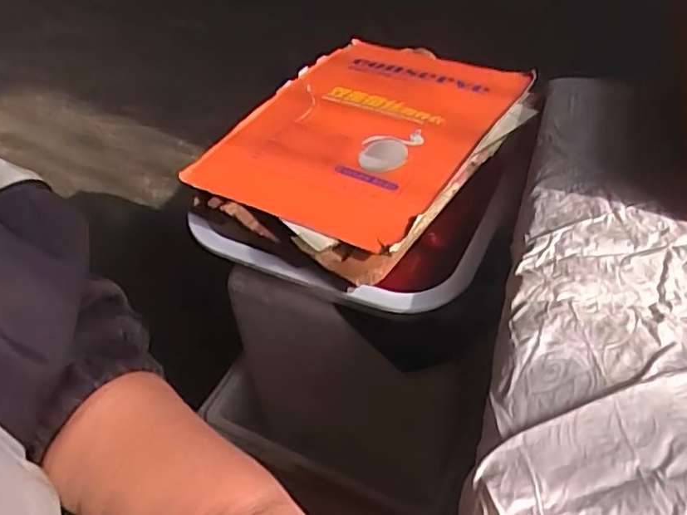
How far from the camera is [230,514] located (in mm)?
240

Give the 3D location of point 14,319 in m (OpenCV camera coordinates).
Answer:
(-0.127, 0.024, 0.247)

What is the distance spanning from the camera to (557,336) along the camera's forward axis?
0.407 m

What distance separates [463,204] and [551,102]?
0.468 ft

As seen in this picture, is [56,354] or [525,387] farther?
[525,387]

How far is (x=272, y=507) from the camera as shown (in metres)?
0.242

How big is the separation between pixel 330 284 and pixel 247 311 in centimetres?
18.7

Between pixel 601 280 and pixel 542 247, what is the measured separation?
0.173 feet

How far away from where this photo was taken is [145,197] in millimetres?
1396

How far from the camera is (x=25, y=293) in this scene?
0.828 feet

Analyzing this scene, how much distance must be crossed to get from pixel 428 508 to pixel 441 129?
401 mm

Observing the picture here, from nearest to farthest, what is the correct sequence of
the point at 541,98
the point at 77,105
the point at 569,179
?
1. the point at 569,179
2. the point at 541,98
3. the point at 77,105

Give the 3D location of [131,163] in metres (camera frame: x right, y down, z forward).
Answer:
(-0.492, -0.221, 1.470)

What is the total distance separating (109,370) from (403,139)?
388 mm

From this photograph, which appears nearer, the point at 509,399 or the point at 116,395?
the point at 116,395

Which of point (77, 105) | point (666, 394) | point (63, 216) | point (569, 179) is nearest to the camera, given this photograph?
point (63, 216)

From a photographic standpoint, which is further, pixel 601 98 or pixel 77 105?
pixel 77 105

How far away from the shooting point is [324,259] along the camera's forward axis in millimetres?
517

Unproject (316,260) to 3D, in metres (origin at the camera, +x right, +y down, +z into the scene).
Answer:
(-0.022, 0.002, 0.520)

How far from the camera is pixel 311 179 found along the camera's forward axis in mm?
575

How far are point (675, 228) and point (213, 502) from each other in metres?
0.397

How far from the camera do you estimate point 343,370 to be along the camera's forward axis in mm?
630

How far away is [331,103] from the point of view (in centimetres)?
66.6
